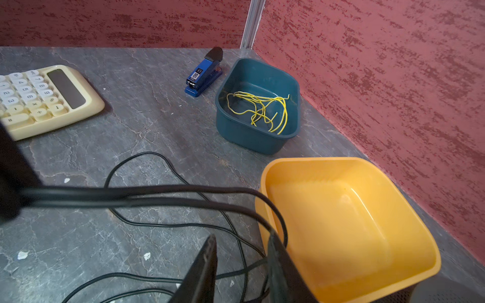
Input: Filling the blank in 'the cream calculator is to the ___ of the blue stapler', which word makes it true, right or left?
Output: left
Input: Suppose the cream calculator gets towed away from the blue stapler. Which side of the cream calculator is at the front, right or left?
Output: left
Input: Using a camera frame where z increases straight out from the lens, is the z value of the blue stapler smaller than that of the cream calculator?
Output: no
Input: A list sorted from nearest to farthest from the camera puts the cream calculator before the blue stapler. Is that order wrong or correct?
Output: correct
